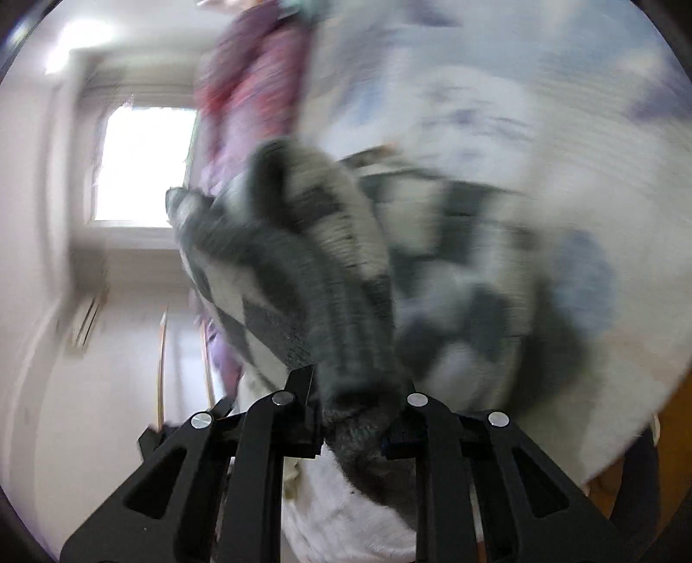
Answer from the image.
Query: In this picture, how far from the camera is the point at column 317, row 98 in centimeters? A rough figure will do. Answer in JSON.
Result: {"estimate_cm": 46}
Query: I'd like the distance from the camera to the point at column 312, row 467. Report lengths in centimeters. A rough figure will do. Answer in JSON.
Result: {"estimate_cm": 52}
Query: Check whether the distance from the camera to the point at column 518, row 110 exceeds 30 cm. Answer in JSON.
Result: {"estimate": false}
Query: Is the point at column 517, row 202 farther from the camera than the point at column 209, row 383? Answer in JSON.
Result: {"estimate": false}
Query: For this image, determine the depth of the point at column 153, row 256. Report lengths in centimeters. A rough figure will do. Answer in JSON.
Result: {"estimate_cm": 271}
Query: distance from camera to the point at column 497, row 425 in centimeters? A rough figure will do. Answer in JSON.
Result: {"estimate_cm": 6}
